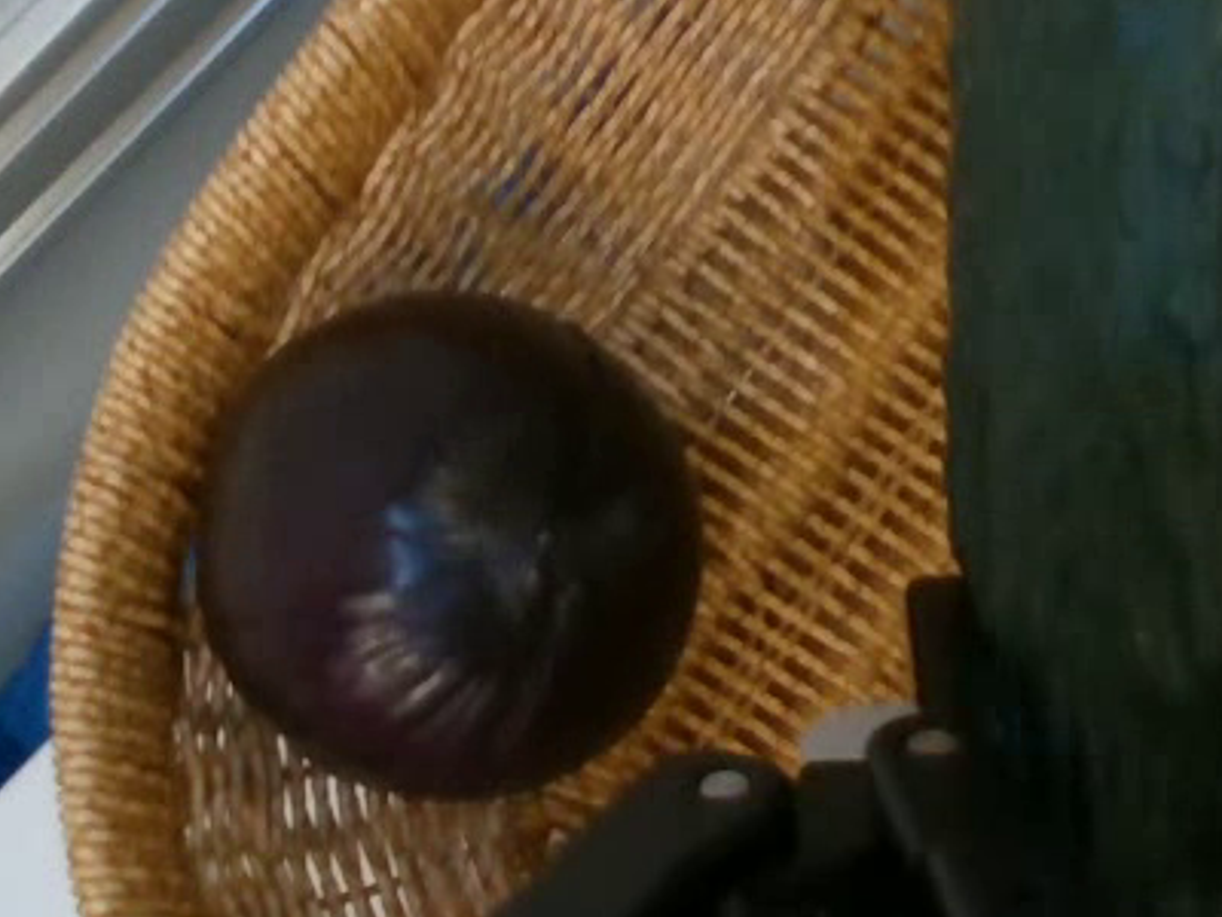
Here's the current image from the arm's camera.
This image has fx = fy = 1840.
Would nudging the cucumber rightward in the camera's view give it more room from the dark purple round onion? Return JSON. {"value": "yes"}
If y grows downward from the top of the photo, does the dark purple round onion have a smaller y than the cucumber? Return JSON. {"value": "no"}
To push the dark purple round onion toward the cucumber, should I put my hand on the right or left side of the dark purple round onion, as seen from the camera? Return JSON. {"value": "left"}
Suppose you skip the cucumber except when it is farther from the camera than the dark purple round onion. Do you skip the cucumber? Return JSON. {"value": "yes"}
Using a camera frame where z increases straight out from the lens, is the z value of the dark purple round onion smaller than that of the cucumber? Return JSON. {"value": "no"}
